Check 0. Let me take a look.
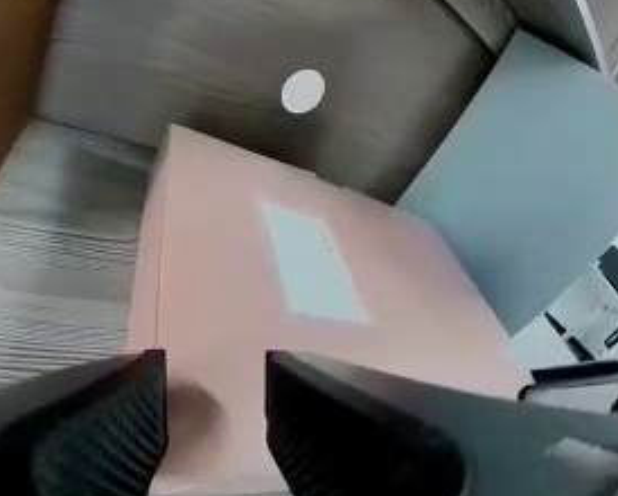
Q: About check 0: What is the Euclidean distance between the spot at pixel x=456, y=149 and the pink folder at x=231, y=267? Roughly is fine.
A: 40 centimetres
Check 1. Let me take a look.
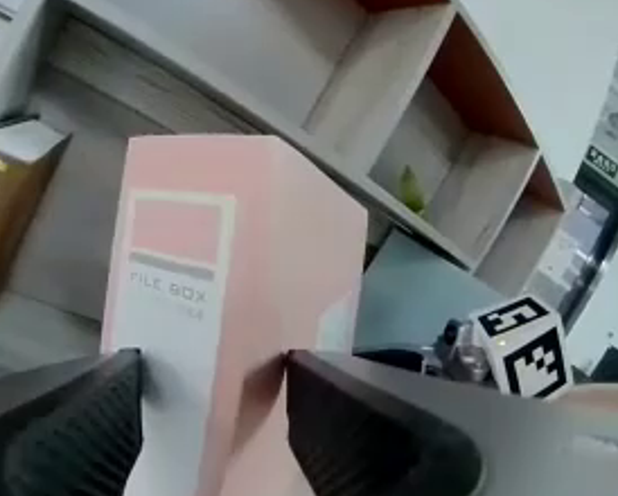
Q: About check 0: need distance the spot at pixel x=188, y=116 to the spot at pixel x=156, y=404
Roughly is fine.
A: 28 centimetres
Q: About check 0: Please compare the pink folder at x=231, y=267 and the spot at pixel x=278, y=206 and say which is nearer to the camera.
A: The pink folder at x=231, y=267
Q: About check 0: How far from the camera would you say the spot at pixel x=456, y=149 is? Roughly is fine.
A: 45 centimetres
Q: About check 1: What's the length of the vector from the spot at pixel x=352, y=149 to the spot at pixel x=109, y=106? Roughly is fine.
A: 26 centimetres
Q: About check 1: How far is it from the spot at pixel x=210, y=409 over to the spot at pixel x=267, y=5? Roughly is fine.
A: 39 centimetres
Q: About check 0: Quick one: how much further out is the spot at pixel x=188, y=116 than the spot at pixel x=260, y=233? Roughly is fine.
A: 12 centimetres
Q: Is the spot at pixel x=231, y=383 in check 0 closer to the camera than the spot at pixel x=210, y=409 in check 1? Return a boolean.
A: False
